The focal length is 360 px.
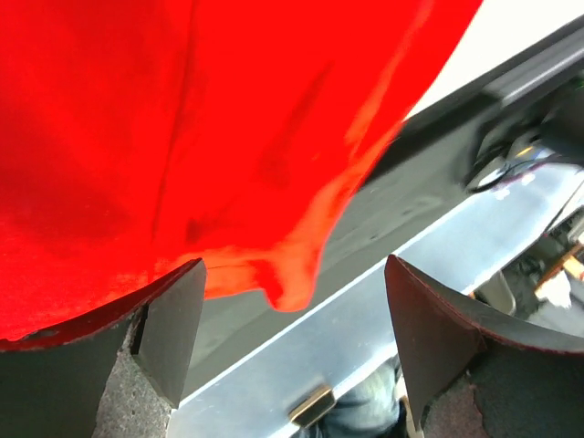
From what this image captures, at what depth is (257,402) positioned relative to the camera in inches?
15.58

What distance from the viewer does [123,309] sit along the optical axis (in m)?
0.091

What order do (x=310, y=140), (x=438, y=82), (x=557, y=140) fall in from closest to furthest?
1. (x=310, y=140)
2. (x=438, y=82)
3. (x=557, y=140)

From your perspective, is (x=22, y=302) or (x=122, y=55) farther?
(x=22, y=302)

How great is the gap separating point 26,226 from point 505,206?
50.3 centimetres

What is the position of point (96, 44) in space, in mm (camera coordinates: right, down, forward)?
(-56, -49, 98)

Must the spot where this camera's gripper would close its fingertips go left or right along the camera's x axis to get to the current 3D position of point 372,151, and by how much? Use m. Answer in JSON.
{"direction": "right", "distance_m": 0.042}

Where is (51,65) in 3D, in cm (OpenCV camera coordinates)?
(-6.6, -4.2, 9.6)

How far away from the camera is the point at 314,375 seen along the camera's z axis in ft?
1.490

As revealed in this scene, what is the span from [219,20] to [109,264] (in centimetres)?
10.7

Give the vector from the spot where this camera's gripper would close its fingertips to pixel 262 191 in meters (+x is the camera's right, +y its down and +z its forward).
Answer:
(-0.014, -0.032, 0.017)

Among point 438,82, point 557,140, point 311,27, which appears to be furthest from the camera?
point 557,140

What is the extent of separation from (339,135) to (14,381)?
14.3 centimetres

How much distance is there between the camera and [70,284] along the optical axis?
5.81 inches

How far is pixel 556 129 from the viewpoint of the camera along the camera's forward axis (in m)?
0.300

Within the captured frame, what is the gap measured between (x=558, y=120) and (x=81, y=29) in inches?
13.61

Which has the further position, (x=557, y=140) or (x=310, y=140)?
(x=557, y=140)

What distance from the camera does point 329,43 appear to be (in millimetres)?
139

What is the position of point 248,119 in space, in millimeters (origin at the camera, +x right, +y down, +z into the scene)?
(-19, -40, 143)

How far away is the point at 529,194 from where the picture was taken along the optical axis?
19.53 inches

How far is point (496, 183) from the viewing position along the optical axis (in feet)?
1.209

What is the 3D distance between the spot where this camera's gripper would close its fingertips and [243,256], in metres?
0.047

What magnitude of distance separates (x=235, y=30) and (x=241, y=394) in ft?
1.092

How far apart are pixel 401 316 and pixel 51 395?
0.338 feet

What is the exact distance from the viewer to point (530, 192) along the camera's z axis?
496mm

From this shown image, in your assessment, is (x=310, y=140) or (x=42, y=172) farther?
(x=310, y=140)

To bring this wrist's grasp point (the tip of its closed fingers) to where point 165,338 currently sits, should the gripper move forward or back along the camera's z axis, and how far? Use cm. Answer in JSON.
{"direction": "back", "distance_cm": 4.5}
